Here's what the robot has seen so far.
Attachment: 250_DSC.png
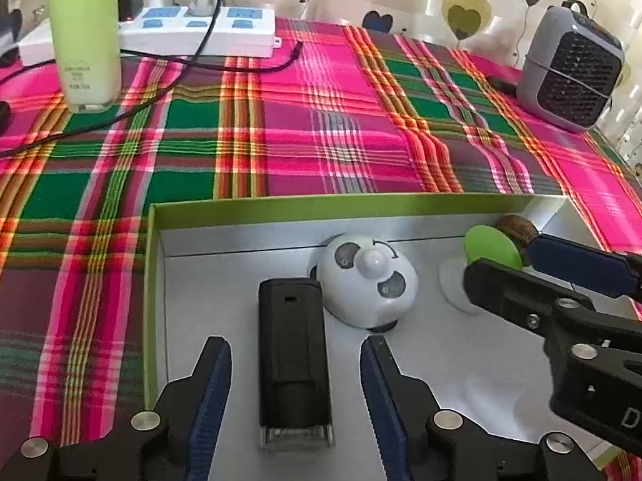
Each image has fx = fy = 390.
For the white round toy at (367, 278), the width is 5 centimeters.
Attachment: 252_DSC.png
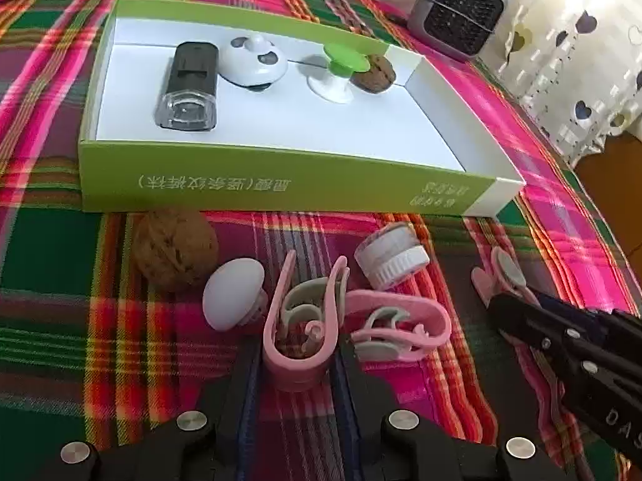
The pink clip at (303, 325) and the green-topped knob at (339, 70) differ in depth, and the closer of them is the pink clip.
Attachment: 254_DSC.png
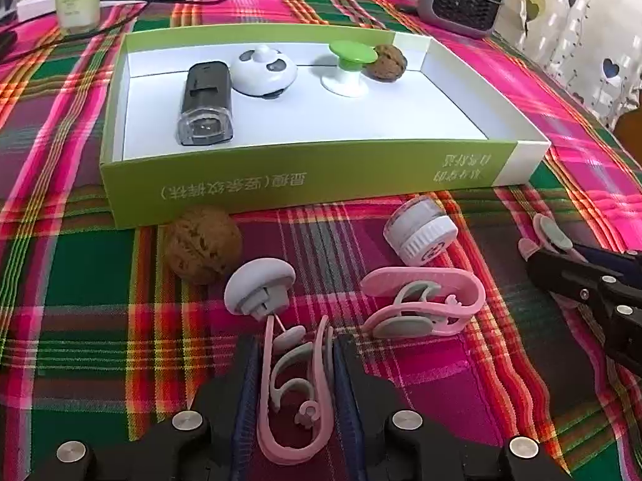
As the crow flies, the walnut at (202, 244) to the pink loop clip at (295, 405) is 6 centimeters.
